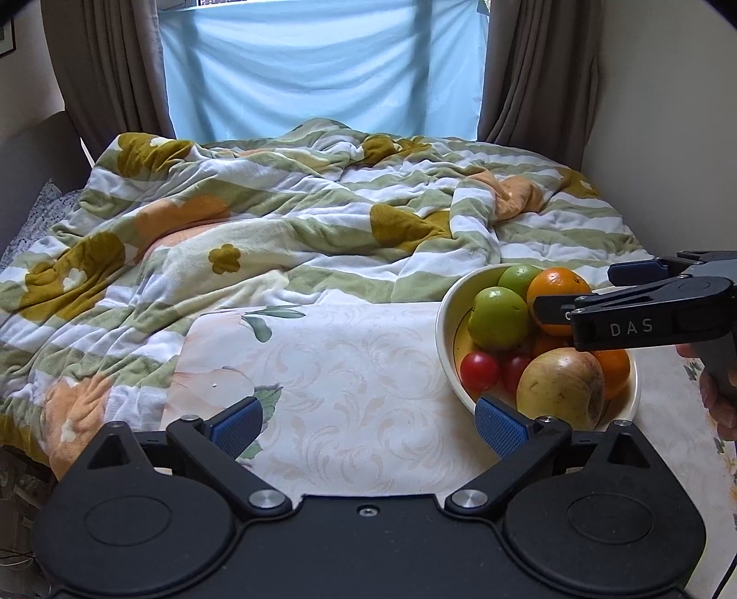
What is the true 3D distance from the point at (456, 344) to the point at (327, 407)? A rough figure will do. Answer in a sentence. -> I'd say 118 millimeters.
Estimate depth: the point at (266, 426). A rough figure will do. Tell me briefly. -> Looks like 242 millimeters.
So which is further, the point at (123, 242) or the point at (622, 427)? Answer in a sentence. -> My answer is the point at (123, 242).
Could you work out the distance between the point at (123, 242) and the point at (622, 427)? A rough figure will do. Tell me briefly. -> roughly 875 millimeters
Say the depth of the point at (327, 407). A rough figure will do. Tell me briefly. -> Maybe 254 millimeters.
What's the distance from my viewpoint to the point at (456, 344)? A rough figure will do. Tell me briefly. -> 283 millimeters.
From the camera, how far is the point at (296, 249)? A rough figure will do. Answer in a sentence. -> That's 636 millimeters.
